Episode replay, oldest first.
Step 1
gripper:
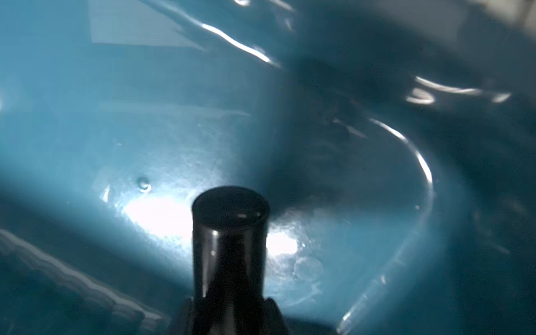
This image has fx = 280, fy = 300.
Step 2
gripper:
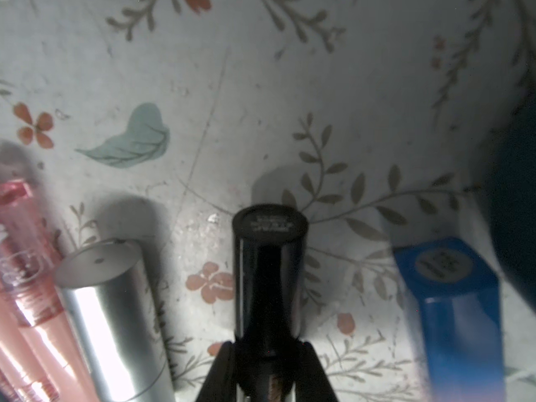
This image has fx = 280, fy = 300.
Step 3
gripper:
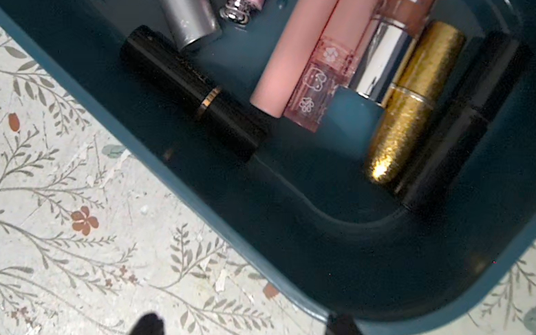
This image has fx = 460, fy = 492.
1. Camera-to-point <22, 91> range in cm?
I'd estimate 24.2 centimetres.
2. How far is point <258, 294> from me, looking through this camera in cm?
I'd estimate 24.5 centimetres.
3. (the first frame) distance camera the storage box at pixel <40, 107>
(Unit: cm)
Maybe 10.2 centimetres.
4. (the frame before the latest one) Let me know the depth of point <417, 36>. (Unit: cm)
That's 6.1 centimetres.
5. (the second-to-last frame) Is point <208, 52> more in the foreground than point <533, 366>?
yes
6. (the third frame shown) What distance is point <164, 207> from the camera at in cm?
24.4 centimetres or so.
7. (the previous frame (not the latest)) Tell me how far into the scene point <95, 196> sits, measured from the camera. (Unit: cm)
8.6 centimetres or so.
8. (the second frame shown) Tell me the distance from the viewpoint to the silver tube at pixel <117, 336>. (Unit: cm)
I'd say 8.1 centimetres.
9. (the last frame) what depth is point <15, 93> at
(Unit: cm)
Its depth is about 24.2 centimetres.
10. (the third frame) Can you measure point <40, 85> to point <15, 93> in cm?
1.5 centimetres or so.
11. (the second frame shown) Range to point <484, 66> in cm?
It's about 6.2 centimetres away.
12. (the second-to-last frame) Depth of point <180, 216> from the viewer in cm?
I'd estimate 8.5 centimetres.
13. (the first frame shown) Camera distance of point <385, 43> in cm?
It's about 9.0 centimetres away.
